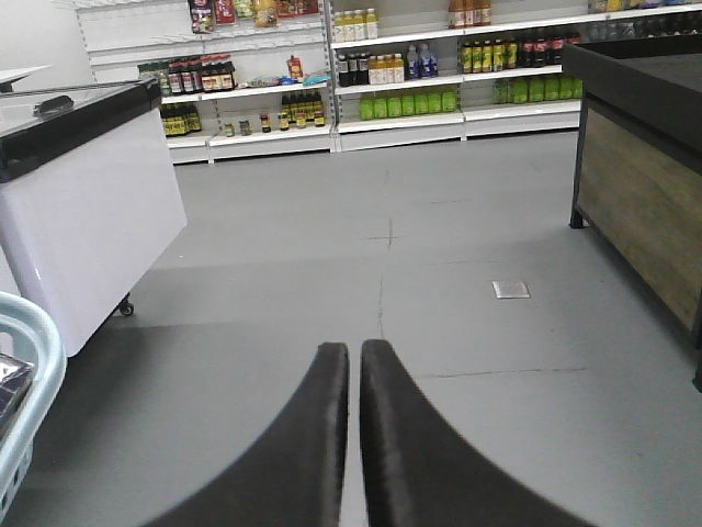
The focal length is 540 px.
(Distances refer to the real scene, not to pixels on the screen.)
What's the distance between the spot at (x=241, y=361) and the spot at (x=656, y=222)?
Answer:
1.31 m
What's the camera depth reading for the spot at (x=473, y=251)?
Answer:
2.25 m
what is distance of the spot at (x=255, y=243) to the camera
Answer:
2.57 m
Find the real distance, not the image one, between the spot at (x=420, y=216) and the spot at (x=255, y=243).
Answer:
0.81 m
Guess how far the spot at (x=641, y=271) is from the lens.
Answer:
1.70 m
